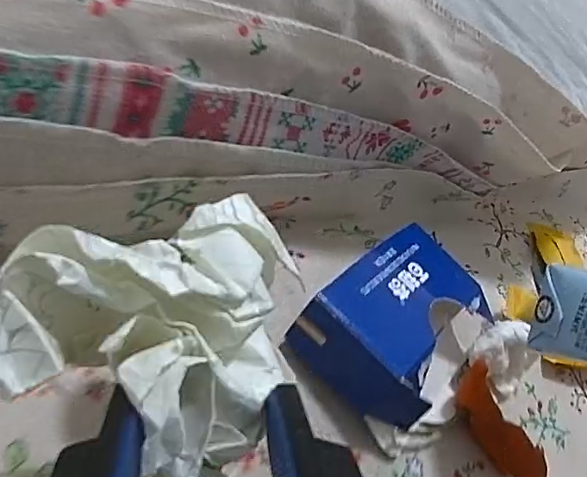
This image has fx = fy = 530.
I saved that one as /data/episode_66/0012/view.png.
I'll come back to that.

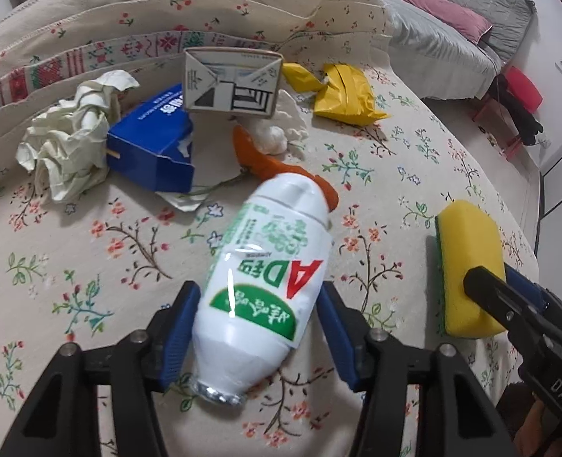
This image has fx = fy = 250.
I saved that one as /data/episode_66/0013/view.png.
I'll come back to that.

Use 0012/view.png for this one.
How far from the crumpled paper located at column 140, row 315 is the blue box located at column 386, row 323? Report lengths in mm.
I get 118 mm.

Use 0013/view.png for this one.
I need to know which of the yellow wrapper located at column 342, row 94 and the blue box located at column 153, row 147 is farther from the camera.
the yellow wrapper

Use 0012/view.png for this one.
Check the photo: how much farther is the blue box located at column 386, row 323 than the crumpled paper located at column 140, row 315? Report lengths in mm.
Depth difference is 93 mm.

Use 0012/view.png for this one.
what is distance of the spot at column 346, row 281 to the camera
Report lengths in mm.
Roughly 212 mm.

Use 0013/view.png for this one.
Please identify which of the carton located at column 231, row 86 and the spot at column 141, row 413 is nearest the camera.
Closer: the spot at column 141, row 413

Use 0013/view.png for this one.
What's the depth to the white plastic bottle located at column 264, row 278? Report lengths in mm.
Looks like 106 mm.

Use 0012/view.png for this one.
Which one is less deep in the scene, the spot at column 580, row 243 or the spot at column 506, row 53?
Closer: the spot at column 506, row 53

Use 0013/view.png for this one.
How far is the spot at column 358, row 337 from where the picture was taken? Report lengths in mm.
Estimated at 80 mm.

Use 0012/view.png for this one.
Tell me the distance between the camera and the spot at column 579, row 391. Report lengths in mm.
Depth: 286 mm.

